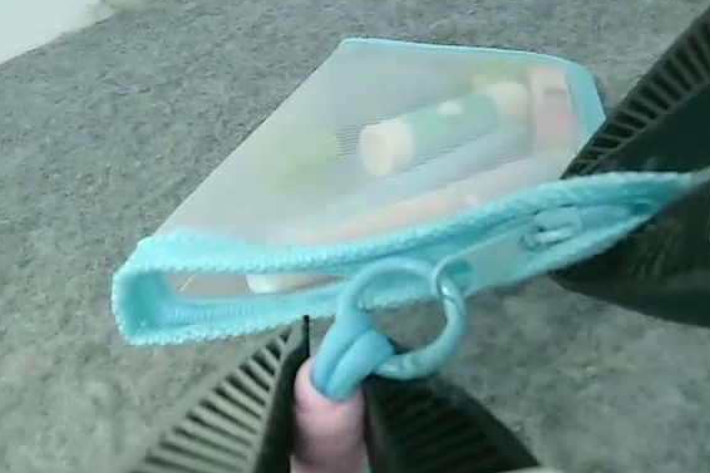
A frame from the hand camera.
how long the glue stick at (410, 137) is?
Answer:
roughly 7.5 cm
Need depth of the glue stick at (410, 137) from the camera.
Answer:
roughly 23.5 cm
